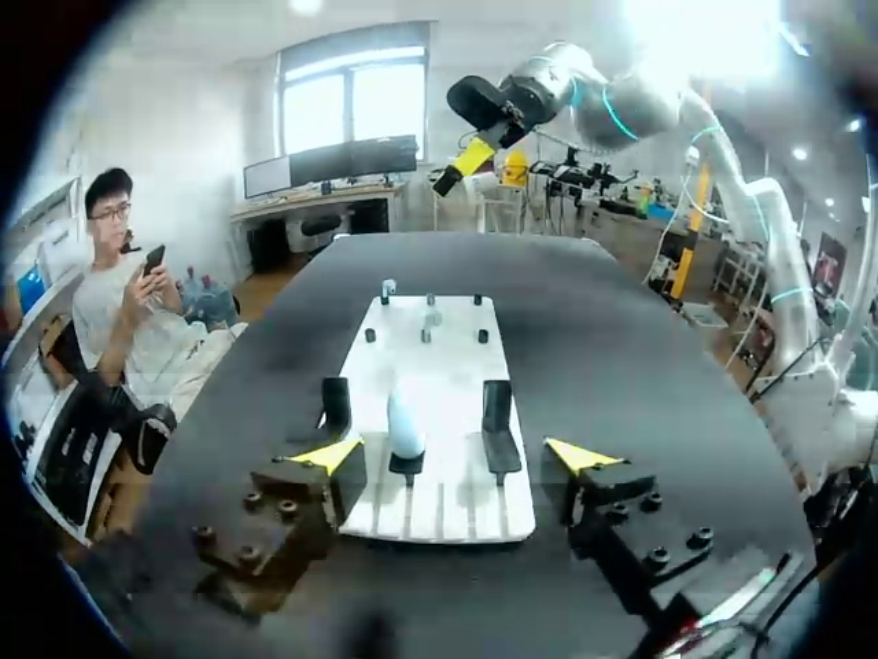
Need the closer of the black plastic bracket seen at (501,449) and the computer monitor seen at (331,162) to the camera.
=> The black plastic bracket.
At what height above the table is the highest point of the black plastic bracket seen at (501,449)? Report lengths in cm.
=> About 4 centimeters.
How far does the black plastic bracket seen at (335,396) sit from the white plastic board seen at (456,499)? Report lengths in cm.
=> About 11 centimeters.
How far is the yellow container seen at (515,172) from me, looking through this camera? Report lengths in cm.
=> About 195 centimeters.
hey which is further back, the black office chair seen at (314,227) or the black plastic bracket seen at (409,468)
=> The black office chair.
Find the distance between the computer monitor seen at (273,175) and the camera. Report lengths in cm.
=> About 192 centimeters.
